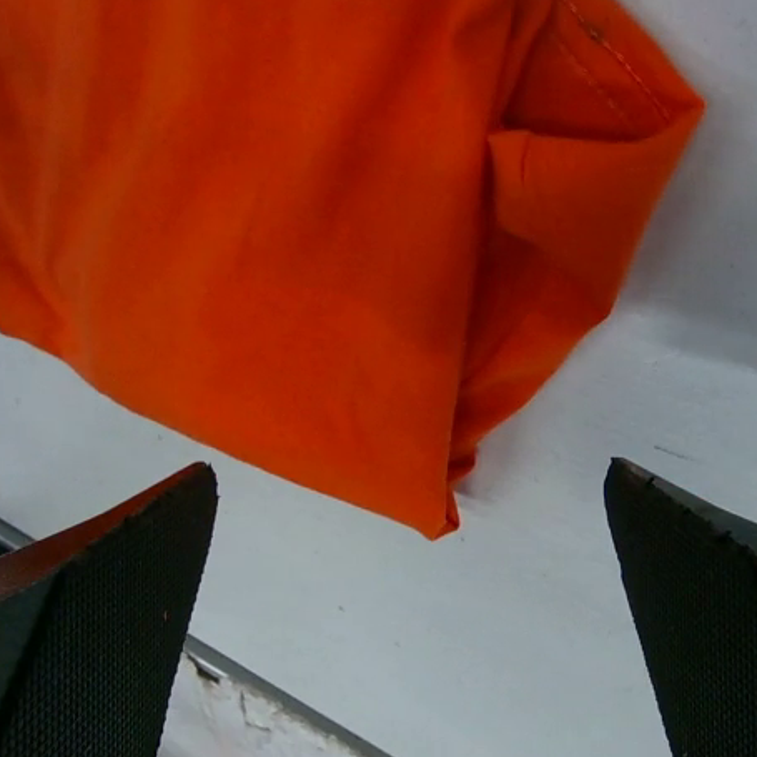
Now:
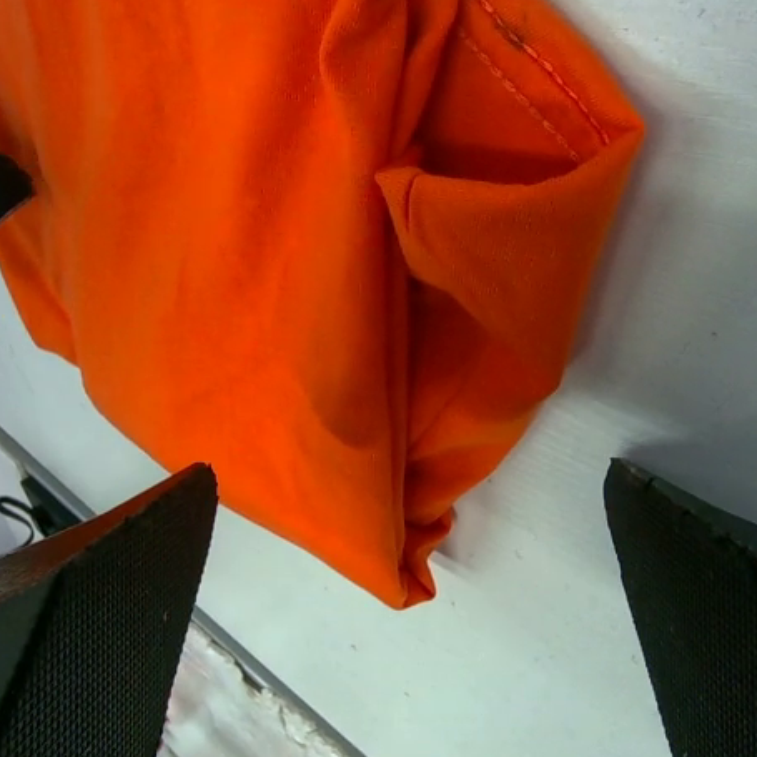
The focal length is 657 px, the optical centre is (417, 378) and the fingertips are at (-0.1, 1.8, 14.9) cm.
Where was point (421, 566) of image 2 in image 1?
[450, 500]
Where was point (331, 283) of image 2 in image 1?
[430, 233]
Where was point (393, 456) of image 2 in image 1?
[454, 390]
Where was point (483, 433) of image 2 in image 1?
[533, 362]
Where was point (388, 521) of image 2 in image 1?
[441, 452]
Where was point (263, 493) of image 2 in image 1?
[313, 440]
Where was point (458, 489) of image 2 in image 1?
[495, 421]
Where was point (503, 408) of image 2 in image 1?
[557, 336]
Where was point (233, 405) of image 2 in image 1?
[285, 360]
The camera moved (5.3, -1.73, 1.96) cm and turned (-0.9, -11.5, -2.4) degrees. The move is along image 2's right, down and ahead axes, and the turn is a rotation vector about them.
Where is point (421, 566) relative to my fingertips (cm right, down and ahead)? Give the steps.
Same point in image 1: (450, 500)
Lens distortion: small
Without the rotation = (450, 500) rotated by (0.9, 11.5, 2.4) degrees = (580, 497)
Shift in x = 580 - 421 = 159 px
Pixels from centre = 580 - 417 = 163 px
Depth = (focal length × move right - pixels from centre × move ahead) / shift = (657 × 5.3 - 163 × 1.96) / 159 = (3482.1 - 319.48) / 159 = 3162.62 / 159 = 19.9 cm
Right of the camera = (x - centre x) × depth / focal length = (421 - 417) × 19.9 / 657 = 0.1 cm
Down from the camera = (y - centre y) × depth / focal length = (566 - 378) × 19.9 / 657 = 5.7 cm
From the fingertips = (right, down, depth) - fingertips = (0.1, 5.7, 19.9) - (-0.1, 1.8, 14.9) = (0.2, 3.9, 5.0) cm
If I closed now, would that point be between the fingertips? no
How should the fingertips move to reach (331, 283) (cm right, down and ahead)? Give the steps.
Same point in image 1: (430, 233)
Lens distortion: small
Without the rotation = (430, 233) rotated by (0.9, 11.5, 2.4) degrees = (571, 222)
Shift in x = 571 - 331 = 240 px
Pixels from centre = 571 - 417 = 154 px
Depth = (focal length × move right - pixels from centre × move ahead) / shift = (657 × 5.3 - 154 × 1.96) / 240 = (3482.1 - 301.84) / 240 = 3180.26 / 240 = 13.3 cm
Right of the camera = (x - centre x) × depth / focal length = (331 - 417) × 13.3 / 657 = -1.7 cm
Down from the camera = (y - centre y) × depth / focal length = (283 - 378) × 13.3 / 657 = -1.9 cm
From the fingertips = (right, down, depth) - fingertips = (-1.7, -1.9, 13.3) - (-0.1, 1.8, 14.9) = (-1.6, -3.7, -1.6) cm
If I closed now, would that point be between the fingertips? no
